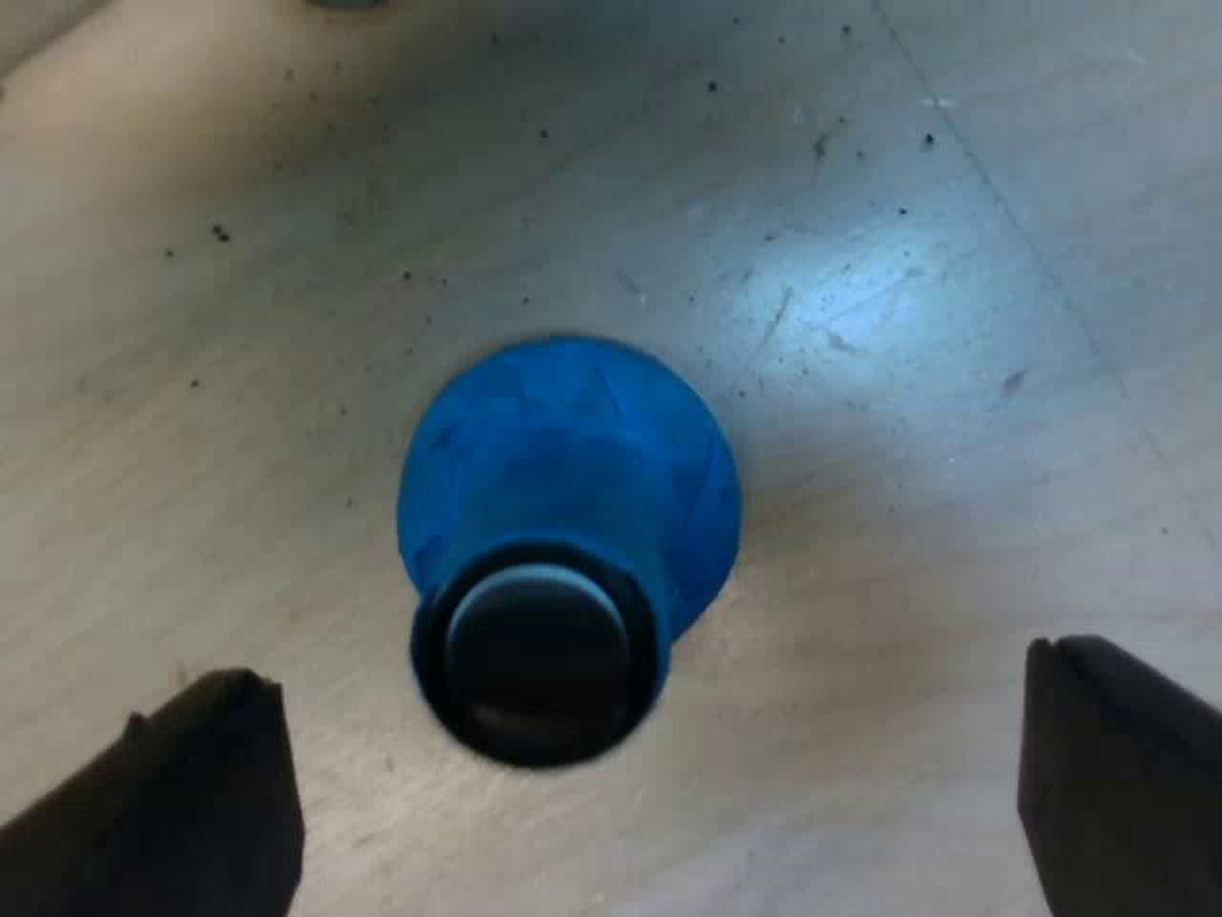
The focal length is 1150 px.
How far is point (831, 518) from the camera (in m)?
0.182
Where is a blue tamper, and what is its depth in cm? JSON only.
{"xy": [569, 511], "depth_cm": 11.9}
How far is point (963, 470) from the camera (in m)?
0.180
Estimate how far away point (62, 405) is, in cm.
17.6
